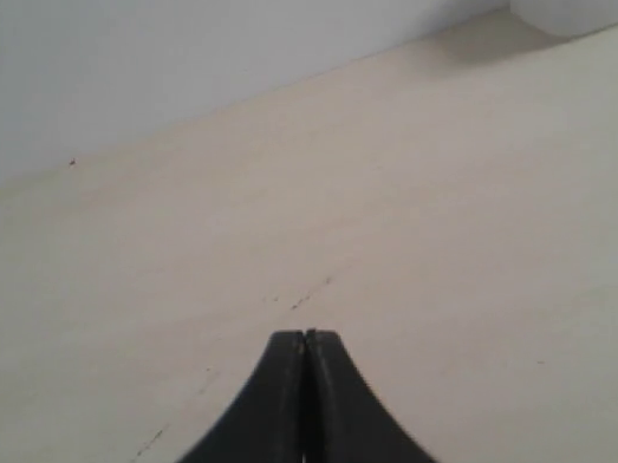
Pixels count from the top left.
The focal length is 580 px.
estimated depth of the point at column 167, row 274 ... 0.449 metres
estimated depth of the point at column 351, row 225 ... 0.429 metres
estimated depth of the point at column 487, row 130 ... 0.472 metres
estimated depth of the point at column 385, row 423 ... 0.083 metres
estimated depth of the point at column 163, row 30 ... 0.605 metres
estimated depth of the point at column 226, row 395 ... 0.340 metres
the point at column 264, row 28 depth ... 0.619 metres
